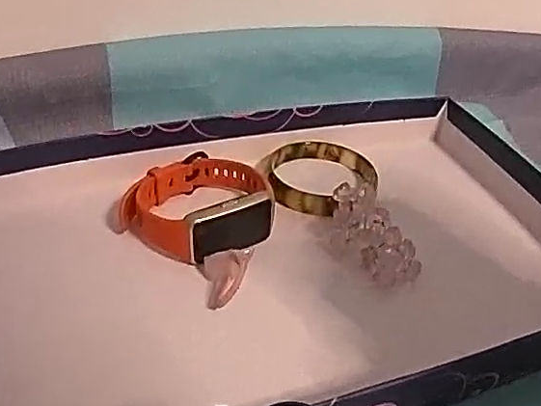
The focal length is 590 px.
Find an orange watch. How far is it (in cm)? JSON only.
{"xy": [235, 223], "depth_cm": 26.2}
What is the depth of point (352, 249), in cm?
27.6
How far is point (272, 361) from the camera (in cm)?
22.8
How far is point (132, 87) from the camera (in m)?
0.359
